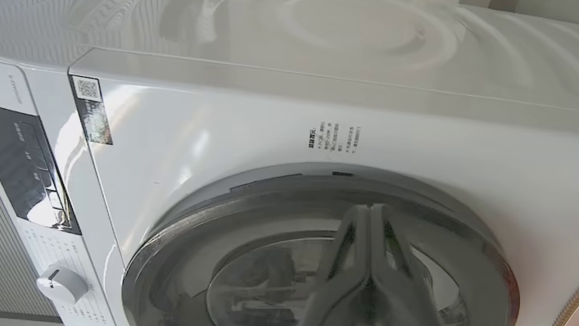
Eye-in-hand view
Input: Tell me: the surface at (208, 83) or the surface at (285, 248), which is nearer the camera? Return JSON.
Output: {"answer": "surface at (208, 83)"}
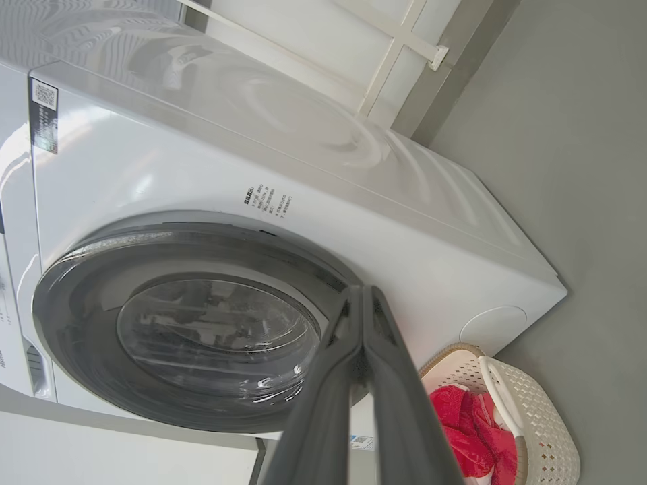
Input: Tell me: the surface at (143, 260) or the surface at (437, 332), which is nearer the camera? Return JSON.
Output: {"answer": "surface at (143, 260)"}
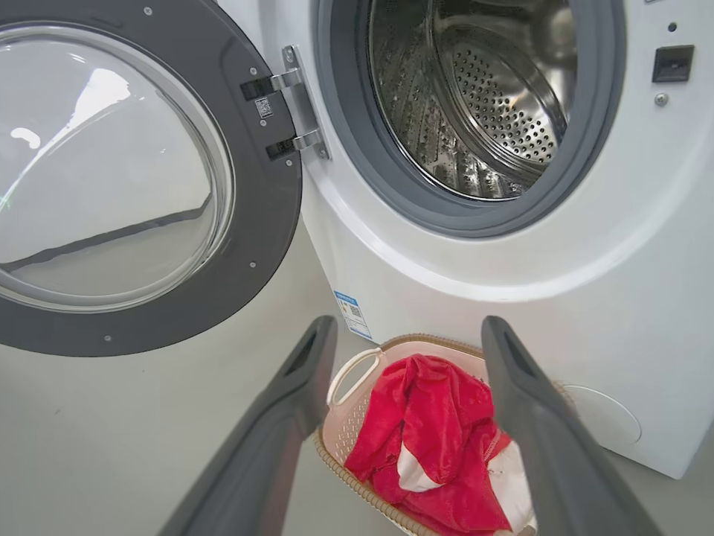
Input: Tell me: the surface at (537, 327) or the surface at (669, 318), which is nearer the camera? Return JSON.
Output: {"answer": "surface at (669, 318)"}
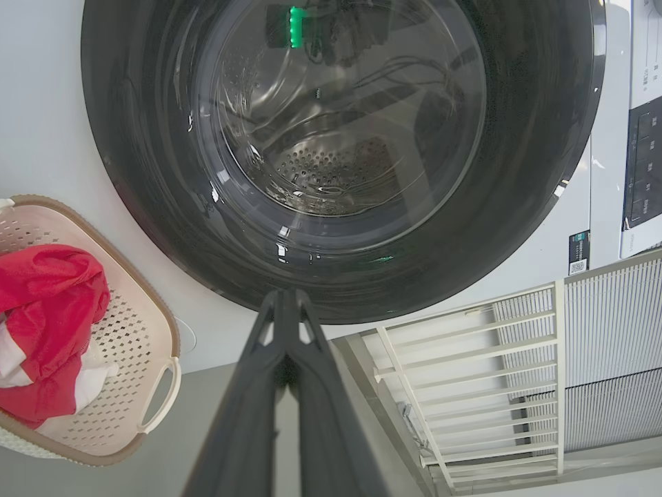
Input: Tell me: the surface at (536, 259) or the surface at (492, 330), which is nearer the camera? Return JSON.
Output: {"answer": "surface at (536, 259)"}
